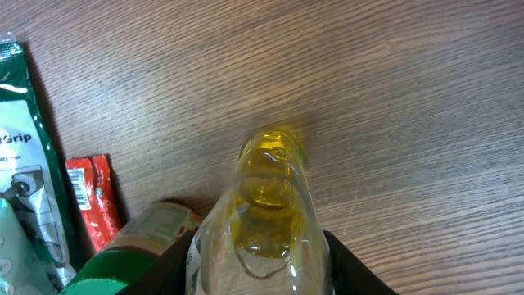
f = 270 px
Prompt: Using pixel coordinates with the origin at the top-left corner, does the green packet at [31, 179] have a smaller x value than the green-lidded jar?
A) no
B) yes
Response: B

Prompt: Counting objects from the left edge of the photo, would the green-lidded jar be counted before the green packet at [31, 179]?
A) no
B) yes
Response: A

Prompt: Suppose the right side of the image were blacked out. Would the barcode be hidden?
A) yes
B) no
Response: B

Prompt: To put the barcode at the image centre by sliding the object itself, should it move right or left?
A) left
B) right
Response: B

